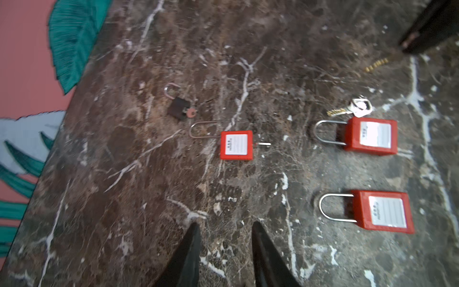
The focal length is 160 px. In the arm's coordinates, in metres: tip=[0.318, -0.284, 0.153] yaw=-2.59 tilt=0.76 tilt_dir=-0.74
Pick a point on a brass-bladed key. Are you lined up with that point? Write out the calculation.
Brass-bladed key: at (376, 64)
Where the gripper would land, going straight down: (248, 203)
Offset right in the image ≈ 0.188 m
Offset up in the image ≈ 0.174 m
Image right, in the arm's axes = (cos(yaw), sin(yaw)) = (cos(-2.59), sin(-2.59)) = (-0.852, -0.524)
Image up, in the arm's axes = (-sin(yaw), cos(yaw)) = (0.524, -0.852)
Move = offset right * image right + offset up * image up = 0.188 * (-0.852, -0.524) + 0.174 * (0.524, -0.852) = (-0.069, -0.247) m
New position = tip + move = (0.318, -0.284) + (-0.069, -0.247) = (0.249, -0.531) m
Length of the move = sqrt((-0.069)^2 + (-0.247)^2) = 0.256 m
Lined up (within 0.02 m)? 0.256 >= 0.02, so no
